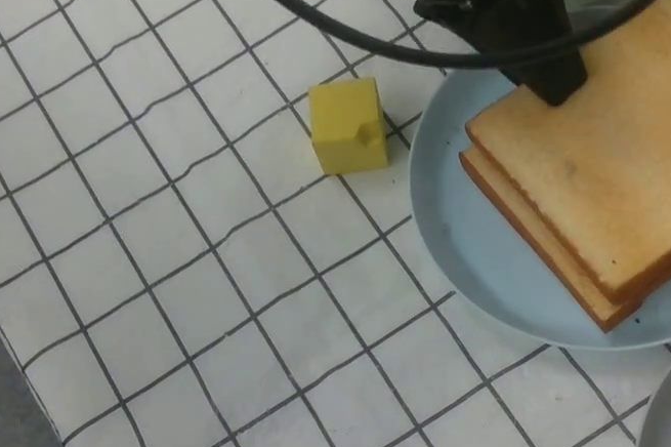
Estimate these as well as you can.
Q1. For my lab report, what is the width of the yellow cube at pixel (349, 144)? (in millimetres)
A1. 37 mm

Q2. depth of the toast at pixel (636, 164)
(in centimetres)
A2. 42.6 cm

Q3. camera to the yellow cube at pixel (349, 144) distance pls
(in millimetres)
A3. 474 mm

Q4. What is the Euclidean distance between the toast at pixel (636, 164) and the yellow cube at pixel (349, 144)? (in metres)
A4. 0.141 m

